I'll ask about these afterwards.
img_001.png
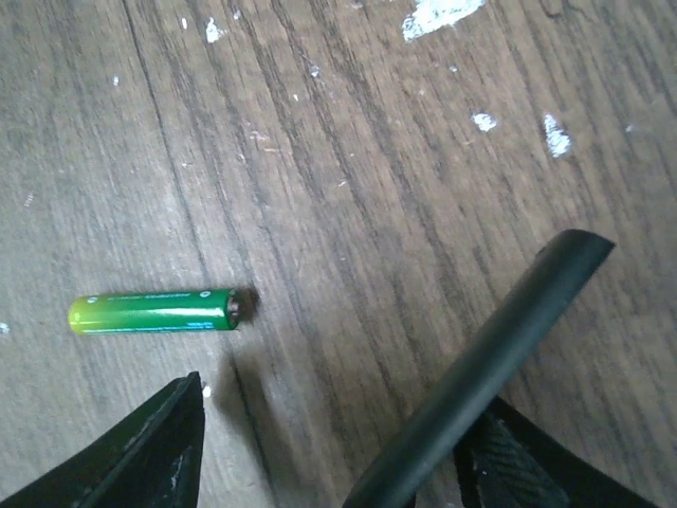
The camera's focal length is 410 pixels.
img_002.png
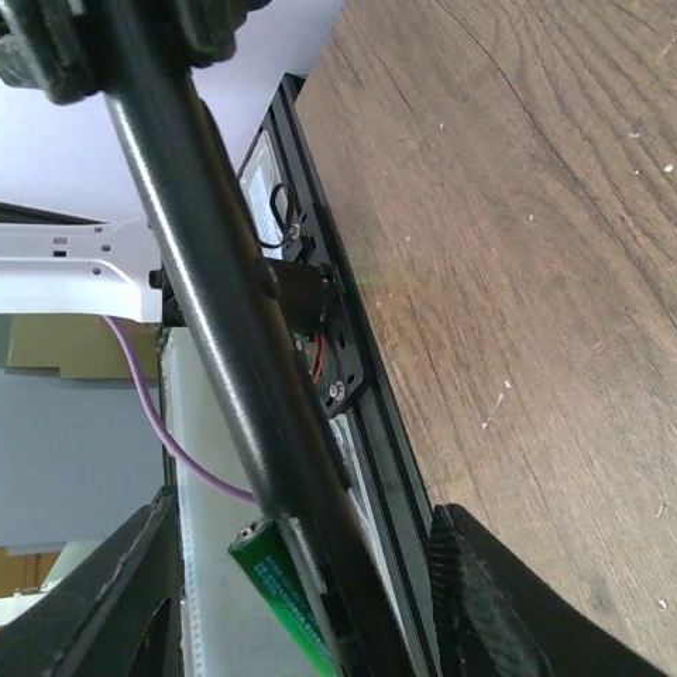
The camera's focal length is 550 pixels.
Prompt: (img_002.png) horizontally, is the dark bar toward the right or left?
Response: left

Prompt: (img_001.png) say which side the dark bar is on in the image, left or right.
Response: right

